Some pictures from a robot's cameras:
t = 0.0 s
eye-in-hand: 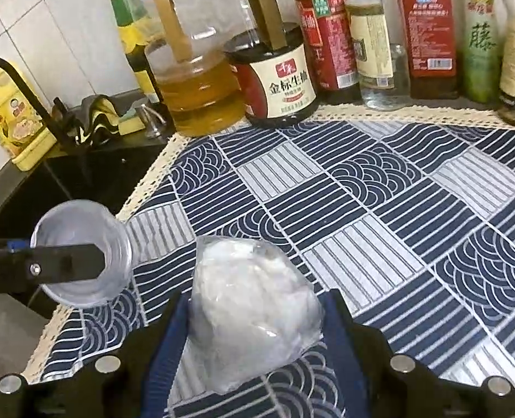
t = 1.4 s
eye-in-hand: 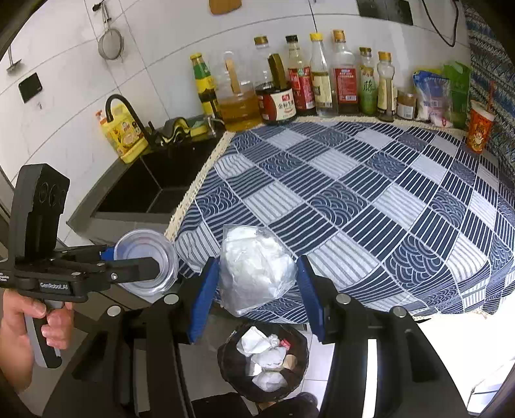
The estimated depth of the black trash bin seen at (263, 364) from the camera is 0.440 m.
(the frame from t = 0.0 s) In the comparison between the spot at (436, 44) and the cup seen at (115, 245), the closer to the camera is the cup seen at (115, 245).
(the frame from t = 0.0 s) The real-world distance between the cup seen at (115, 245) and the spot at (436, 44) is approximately 0.394 m.
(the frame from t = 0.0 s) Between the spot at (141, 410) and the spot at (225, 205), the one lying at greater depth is the spot at (225, 205).
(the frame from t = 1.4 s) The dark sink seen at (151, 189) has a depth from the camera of 0.761 m.
